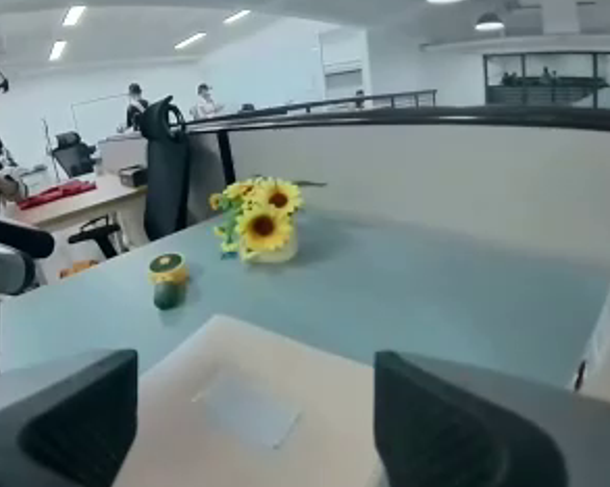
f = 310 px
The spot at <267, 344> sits 35cm from the camera.
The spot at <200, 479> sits 21cm from the camera.
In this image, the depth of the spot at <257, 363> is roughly 32cm.
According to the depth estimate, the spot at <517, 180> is 55cm from the camera.
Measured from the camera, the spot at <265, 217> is 56cm away.
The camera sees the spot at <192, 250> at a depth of 71cm.
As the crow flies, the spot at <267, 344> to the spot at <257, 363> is 3cm.
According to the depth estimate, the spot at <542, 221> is 55cm from the camera.
